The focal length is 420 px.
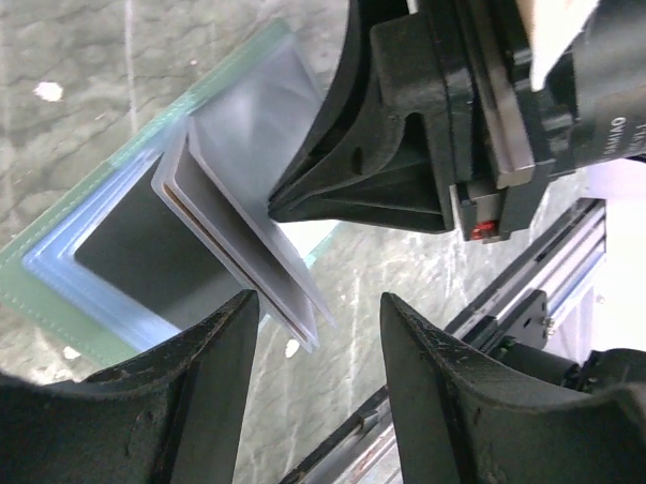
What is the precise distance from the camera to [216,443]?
9.2 cm

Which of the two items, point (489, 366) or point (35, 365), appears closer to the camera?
point (489, 366)

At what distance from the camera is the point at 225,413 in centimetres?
9.9

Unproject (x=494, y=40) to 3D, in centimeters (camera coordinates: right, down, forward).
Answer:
(3.5, -4.1, 8.6)

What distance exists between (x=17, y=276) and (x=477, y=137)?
0.156 m

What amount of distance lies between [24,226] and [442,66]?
0.145 metres

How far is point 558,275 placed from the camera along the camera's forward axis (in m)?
0.464

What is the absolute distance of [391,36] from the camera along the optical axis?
0.289 ft

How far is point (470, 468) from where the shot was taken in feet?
0.217

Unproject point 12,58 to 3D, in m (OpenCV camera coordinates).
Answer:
(-0.101, -0.060, 0.136)

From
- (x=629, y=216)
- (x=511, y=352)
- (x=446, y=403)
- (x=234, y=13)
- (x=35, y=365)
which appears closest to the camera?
(x=446, y=403)

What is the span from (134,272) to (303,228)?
8.7 centimetres

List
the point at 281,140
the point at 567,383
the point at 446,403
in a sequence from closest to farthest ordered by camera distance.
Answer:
1. the point at 446,403
2. the point at 281,140
3. the point at 567,383

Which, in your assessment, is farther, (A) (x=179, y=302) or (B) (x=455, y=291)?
(B) (x=455, y=291)

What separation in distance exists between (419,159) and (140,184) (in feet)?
0.358

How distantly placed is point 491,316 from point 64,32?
372 millimetres

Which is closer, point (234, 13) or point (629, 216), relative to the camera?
point (234, 13)

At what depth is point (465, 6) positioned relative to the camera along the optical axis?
0.290 ft

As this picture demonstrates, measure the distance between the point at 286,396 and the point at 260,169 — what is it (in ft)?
0.412

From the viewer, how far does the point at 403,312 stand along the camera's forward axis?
0.122 metres

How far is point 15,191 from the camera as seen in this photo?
141 millimetres

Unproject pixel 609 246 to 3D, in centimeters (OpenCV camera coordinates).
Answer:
(38.1, 0.6, 55.4)

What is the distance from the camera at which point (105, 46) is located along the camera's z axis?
0.153 meters
